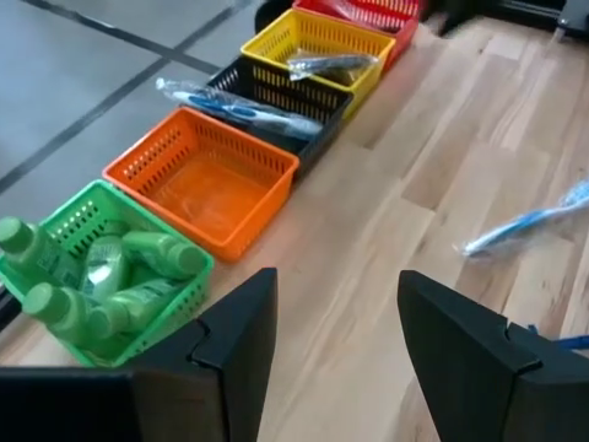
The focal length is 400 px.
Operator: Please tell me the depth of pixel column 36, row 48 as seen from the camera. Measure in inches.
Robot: Estimated at 87.4 in.
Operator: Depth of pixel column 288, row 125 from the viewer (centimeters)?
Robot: Close to 43.2 cm.
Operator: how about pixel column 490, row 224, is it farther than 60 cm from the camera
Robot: No
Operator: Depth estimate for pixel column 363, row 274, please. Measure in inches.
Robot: Roughly 14.1 in from the viewpoint.
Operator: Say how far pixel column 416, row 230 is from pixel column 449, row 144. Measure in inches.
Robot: About 5.0 in, straight-line.
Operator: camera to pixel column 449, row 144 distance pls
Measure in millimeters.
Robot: Estimated at 443 mm.
